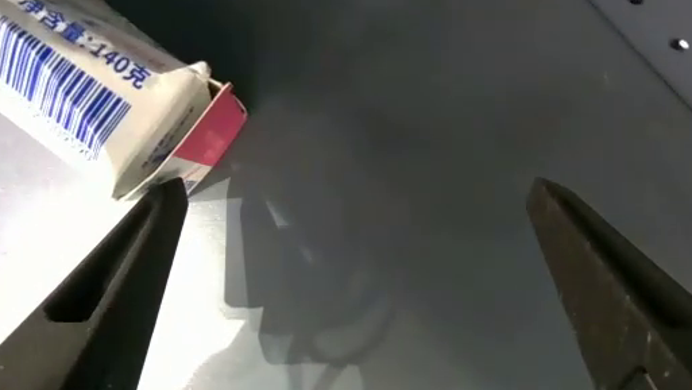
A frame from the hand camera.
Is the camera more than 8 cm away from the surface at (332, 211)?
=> Yes
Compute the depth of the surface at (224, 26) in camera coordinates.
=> Around 17.0 cm
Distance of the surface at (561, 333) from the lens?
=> Around 18.6 cm
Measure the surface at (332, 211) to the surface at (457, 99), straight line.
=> Around 6.7 cm
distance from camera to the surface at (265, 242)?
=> Around 17.2 cm
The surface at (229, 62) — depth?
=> Around 17.0 cm
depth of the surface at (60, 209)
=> Around 15.9 cm
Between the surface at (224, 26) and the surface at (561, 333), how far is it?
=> Around 18.5 cm
